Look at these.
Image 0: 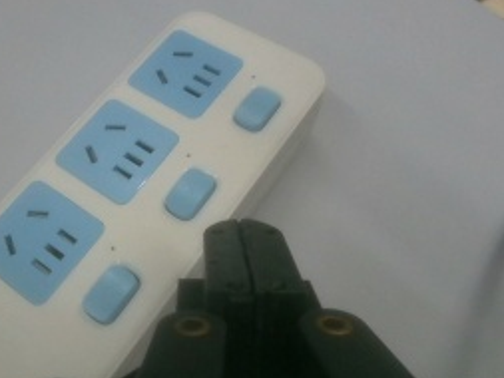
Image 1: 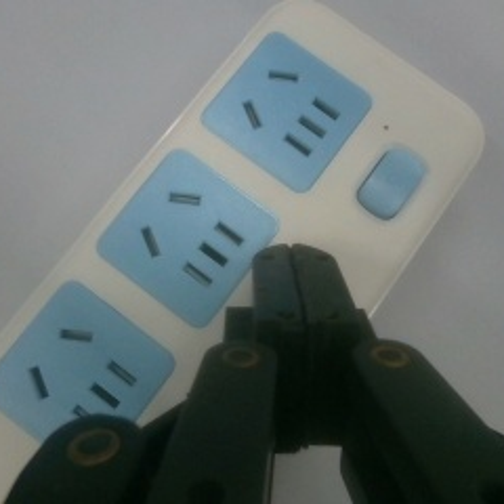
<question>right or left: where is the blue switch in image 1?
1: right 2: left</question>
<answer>1</answer>
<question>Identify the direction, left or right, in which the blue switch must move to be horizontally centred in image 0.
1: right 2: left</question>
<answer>1</answer>
